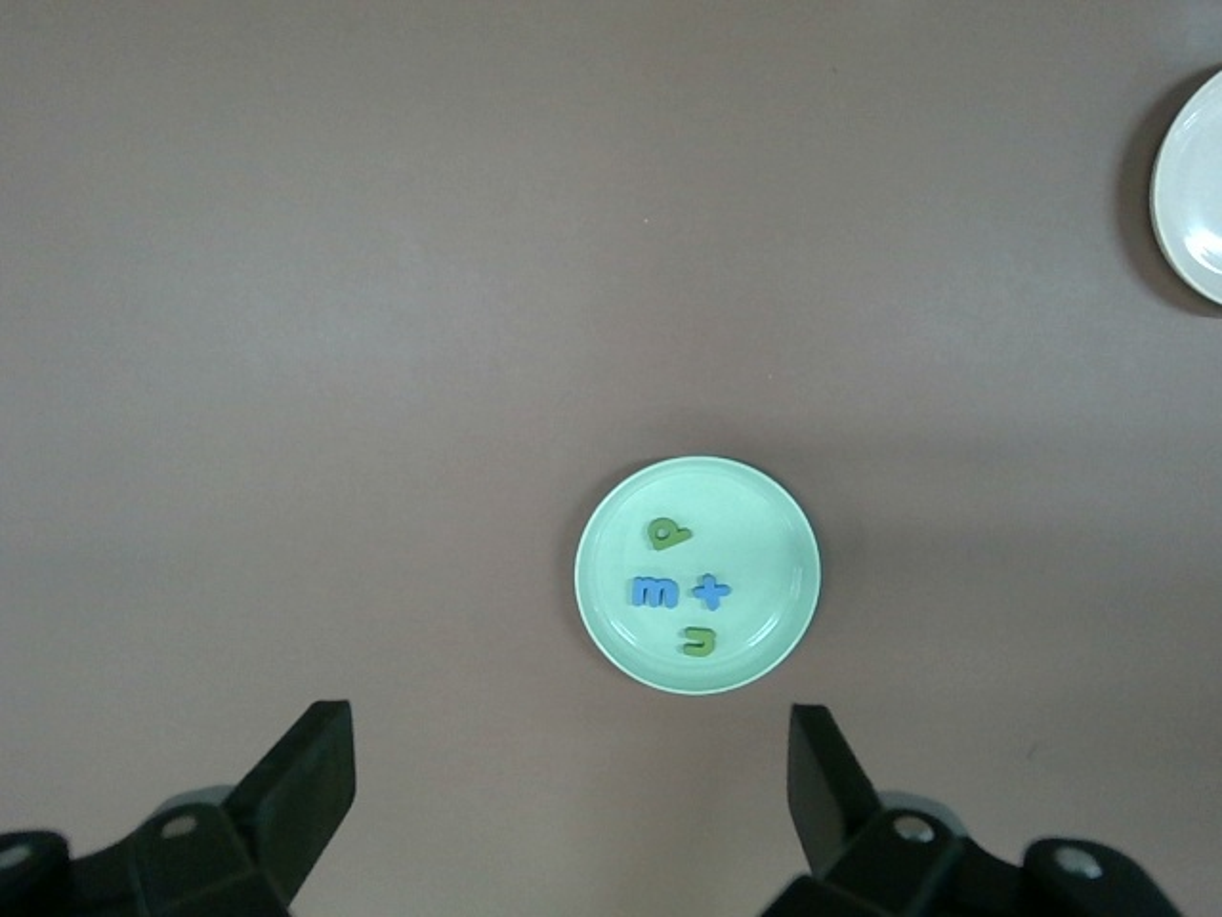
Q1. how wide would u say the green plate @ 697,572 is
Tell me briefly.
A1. Roughly 20.0 centimeters.

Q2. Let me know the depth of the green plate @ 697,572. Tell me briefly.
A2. Its depth is about 62.5 centimeters.

